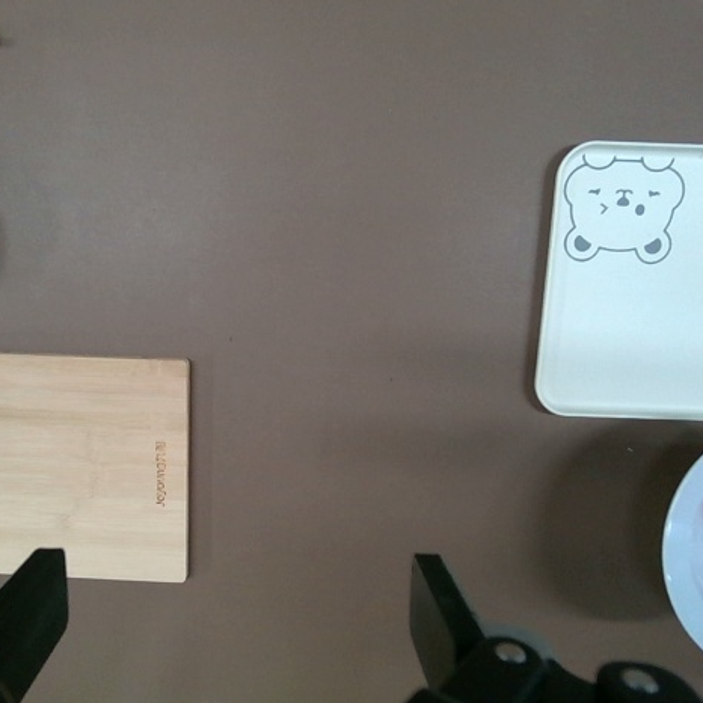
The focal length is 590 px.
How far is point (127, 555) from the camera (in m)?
0.615
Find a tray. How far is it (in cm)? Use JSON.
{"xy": [649, 299], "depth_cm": 57.7}
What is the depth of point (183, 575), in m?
0.618
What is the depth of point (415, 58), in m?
0.547
